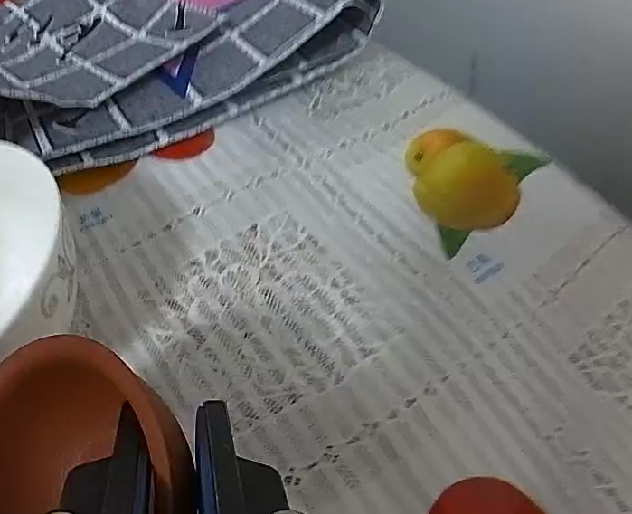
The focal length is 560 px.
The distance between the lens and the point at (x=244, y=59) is twenty-eight centimetres.
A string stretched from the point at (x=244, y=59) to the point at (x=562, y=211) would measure seventeen centimetres.
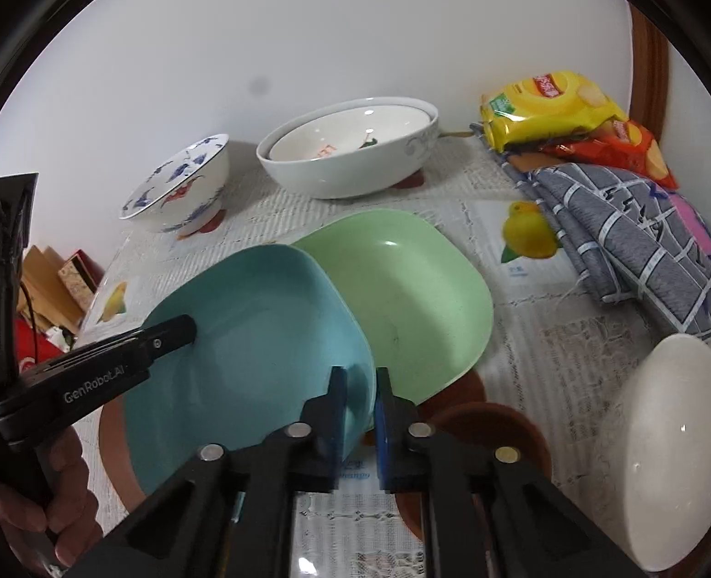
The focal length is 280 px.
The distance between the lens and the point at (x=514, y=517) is four centimetres.
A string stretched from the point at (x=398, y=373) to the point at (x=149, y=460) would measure sixteen centimetres.
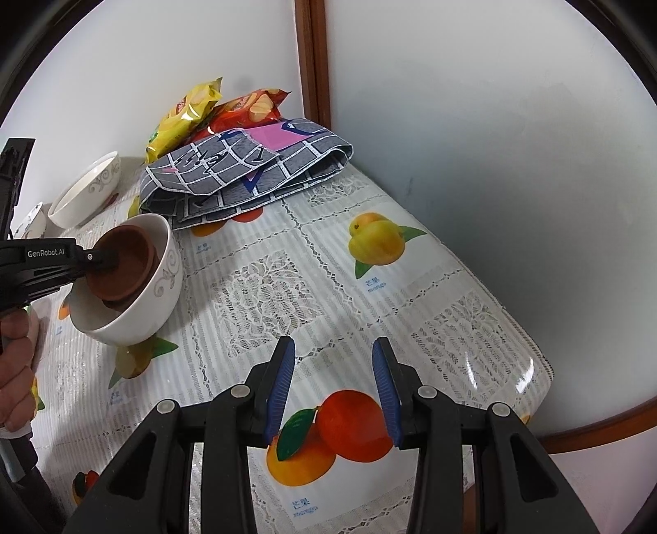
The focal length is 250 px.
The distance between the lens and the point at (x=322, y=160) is twenty-six centimetres.
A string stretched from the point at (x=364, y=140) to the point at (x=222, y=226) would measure thirty-six centimetres.
